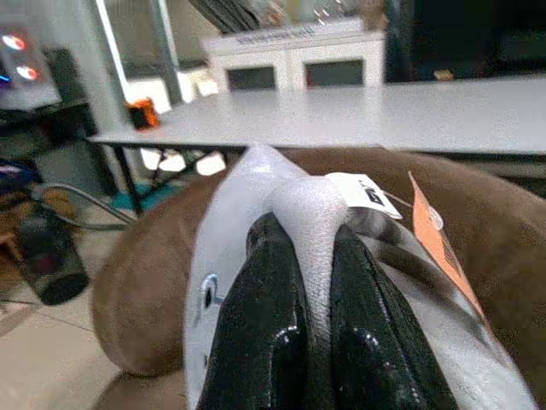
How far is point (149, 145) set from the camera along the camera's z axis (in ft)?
3.058

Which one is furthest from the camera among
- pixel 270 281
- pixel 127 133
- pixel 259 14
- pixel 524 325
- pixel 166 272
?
pixel 259 14

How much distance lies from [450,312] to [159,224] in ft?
2.020

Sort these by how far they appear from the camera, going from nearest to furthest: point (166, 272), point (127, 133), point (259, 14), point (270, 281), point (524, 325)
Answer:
point (270, 281) < point (524, 325) < point (166, 272) < point (127, 133) < point (259, 14)

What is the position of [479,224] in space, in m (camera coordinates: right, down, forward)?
(0.288, 0.029, 0.488)

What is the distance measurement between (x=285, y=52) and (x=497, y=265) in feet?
3.541

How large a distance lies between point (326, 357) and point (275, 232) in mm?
28

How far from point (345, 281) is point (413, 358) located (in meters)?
0.017

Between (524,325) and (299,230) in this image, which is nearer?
(299,230)

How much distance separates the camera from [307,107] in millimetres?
1020

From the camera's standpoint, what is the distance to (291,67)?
129.8 centimetres

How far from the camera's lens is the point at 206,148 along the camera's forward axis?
85.4 cm

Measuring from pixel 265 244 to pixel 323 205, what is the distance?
17 millimetres

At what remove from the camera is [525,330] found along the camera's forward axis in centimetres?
41.3

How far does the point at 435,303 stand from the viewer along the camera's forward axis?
0.110 m

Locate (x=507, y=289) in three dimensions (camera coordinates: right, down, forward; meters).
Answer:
(0.296, 0.109, 0.441)

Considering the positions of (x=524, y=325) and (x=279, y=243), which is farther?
(x=524, y=325)

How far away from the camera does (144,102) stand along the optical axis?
100.8 centimetres

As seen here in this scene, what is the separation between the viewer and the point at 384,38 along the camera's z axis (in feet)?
3.807

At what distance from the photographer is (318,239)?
0.073 m

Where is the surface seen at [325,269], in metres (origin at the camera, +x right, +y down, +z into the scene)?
(0.010, 0.013, 0.070)

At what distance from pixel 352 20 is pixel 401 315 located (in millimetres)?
1298

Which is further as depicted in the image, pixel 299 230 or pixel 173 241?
pixel 173 241
